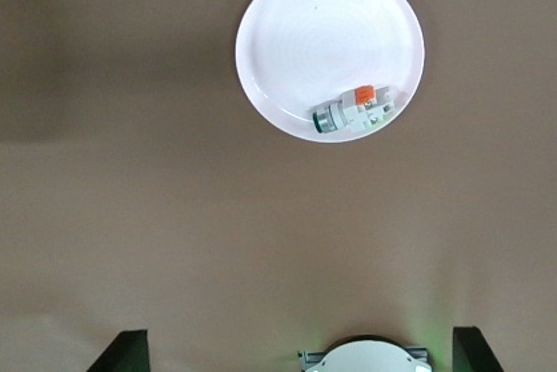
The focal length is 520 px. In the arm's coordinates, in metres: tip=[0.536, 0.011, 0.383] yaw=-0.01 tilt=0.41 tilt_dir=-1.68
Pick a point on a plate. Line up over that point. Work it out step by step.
Plate: at (329, 28)
Spot straight below the gripper: (334, 10)
Offset right in the picture ≈ -0.005 m
Offset up in the picture ≈ -0.017 m
Picture right, in the arm's axes = (cos(yaw), sin(yaw)) = (cos(-0.01), sin(-0.01)) = (1.000, -0.010)
Picture up, in the arm's axes = (-sin(yaw), cos(yaw)) = (0.010, 1.000)
Move = offset right × picture right + offset up × picture up = -0.005 × (1.000, -0.010) + (-0.017) × (0.010, 1.000) = (-0.005, -0.017) m
New position = tip + move = (0.536, 0.011) + (-0.005, -0.017) = (0.531, -0.006) m
Distance to move = √((-0.005)² + (-0.017)²) = 0.018 m
Lined up already (within 0.02 m)? 0.018 < 0.02, so yes
